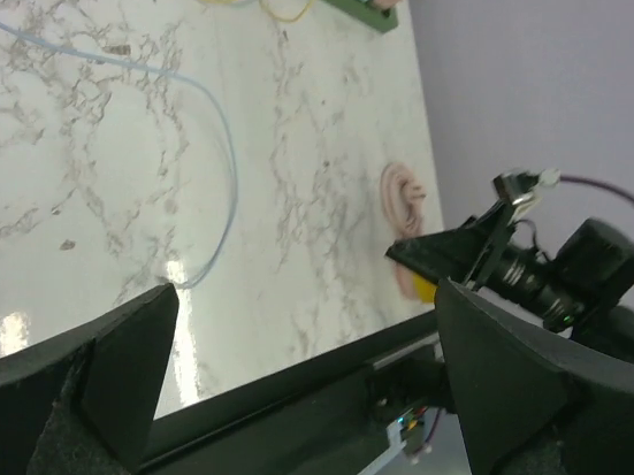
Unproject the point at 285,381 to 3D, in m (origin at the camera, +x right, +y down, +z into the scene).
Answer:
(-0.032, 0.150, 0.470)

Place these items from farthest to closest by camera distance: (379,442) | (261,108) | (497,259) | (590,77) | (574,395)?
(590,77)
(379,442)
(261,108)
(497,259)
(574,395)

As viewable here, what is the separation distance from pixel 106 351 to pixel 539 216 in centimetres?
84.8

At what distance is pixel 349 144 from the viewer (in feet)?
2.064

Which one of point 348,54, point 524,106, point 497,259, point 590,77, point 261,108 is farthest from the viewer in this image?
point 524,106

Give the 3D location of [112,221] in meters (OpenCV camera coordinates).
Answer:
(-0.157, -0.012, 0.341)

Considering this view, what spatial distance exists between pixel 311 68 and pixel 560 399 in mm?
564

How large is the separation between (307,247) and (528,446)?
0.442 meters

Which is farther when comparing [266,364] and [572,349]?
[266,364]

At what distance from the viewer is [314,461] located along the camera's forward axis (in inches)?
18.90

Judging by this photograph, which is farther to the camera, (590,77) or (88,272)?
(590,77)

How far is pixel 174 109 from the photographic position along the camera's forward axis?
1.314 feet

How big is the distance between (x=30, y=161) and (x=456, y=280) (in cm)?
38.3

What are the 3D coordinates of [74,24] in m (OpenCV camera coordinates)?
(-0.185, -0.163, 0.337)

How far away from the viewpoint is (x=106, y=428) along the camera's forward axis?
0.319 feet

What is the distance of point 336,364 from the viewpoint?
543 millimetres

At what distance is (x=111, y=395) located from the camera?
0.100m

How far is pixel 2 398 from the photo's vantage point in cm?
6.4

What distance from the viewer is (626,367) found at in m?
0.083

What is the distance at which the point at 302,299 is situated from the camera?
1.657 feet

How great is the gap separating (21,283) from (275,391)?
260 millimetres

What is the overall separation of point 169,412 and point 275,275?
6.78 inches

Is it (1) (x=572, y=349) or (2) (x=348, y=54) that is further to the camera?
(2) (x=348, y=54)
